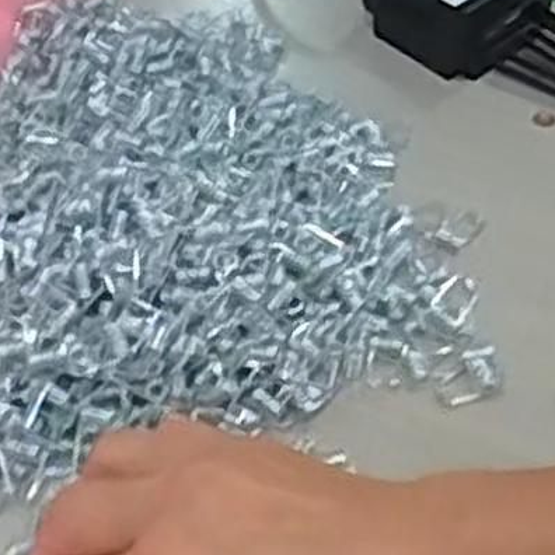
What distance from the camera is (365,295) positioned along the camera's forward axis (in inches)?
18.33

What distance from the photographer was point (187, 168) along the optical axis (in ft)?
1.607

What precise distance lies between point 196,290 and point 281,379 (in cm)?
4.8

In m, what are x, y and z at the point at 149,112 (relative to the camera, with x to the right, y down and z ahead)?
(-0.059, -0.077, 0.524)

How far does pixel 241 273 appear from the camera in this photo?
1.493 feet

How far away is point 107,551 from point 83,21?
1.075ft

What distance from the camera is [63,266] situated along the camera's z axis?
0.453 m

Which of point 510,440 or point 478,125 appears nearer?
point 510,440

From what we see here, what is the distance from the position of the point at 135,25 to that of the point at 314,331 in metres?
0.219

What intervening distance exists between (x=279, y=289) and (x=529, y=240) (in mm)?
117

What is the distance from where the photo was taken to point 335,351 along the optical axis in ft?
1.476

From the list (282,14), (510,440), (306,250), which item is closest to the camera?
(510,440)

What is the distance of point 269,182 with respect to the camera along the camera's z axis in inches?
19.78

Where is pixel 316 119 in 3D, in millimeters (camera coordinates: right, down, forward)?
(18, -76, 536)

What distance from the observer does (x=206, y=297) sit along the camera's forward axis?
0.449 meters

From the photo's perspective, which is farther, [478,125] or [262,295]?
[478,125]

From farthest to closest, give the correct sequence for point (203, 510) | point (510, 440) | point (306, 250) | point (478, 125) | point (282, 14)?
1. point (282, 14)
2. point (478, 125)
3. point (306, 250)
4. point (510, 440)
5. point (203, 510)

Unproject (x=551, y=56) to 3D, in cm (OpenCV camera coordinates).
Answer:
(13.9, -11.1, 54.8)

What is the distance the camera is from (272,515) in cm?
32.9

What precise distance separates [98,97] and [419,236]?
170 mm

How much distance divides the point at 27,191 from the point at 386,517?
8.69 inches

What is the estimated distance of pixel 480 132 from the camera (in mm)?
537

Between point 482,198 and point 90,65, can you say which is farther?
point 90,65
